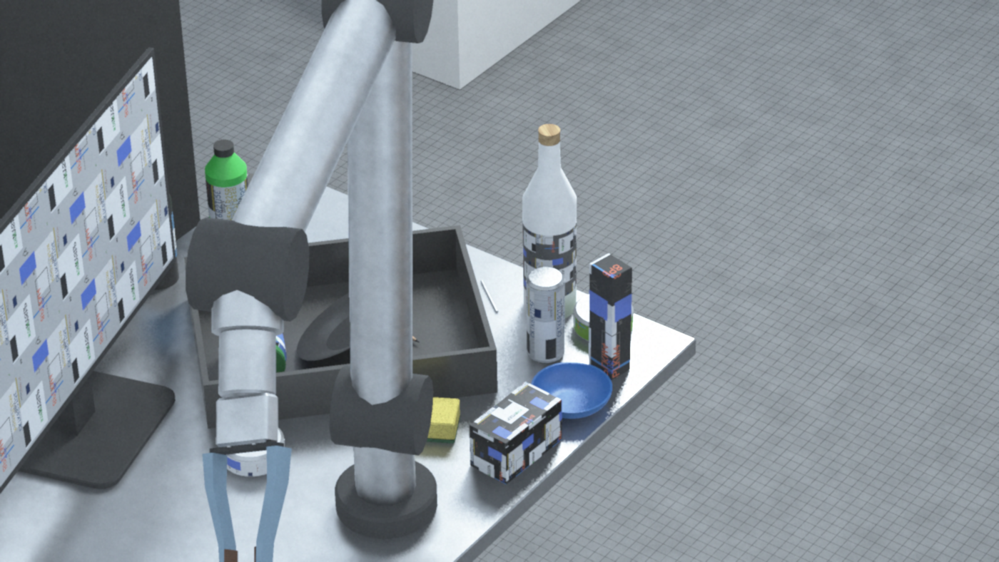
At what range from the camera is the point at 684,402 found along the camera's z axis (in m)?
4.705

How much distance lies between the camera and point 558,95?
550.7cm

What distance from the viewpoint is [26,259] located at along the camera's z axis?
3399 mm

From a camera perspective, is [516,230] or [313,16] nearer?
[516,230]

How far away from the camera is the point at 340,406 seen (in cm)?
342.1

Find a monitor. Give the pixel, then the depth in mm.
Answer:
(85, 293), 3583 mm

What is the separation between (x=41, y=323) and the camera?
3472 mm

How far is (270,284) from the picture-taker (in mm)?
2921

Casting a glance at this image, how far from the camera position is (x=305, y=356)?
3787 mm

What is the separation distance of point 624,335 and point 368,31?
31.13 inches

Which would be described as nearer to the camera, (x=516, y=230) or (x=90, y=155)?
(x=90, y=155)

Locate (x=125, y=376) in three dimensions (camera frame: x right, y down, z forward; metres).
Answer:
(-0.520, 0.133, 3.788)

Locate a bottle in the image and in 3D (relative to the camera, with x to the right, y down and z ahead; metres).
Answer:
(225, 181), at (-0.405, -0.147, 4.011)

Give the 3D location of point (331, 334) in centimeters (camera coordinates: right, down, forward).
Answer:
(-23.7, 7.6, 383.6)

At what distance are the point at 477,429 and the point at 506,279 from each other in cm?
43.3

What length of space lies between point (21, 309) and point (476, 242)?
177.9cm

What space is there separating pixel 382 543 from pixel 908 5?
2.656 meters

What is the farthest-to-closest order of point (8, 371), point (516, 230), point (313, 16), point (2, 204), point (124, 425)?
point (313, 16)
point (516, 230)
point (2, 204)
point (124, 425)
point (8, 371)

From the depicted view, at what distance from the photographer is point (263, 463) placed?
359.5cm
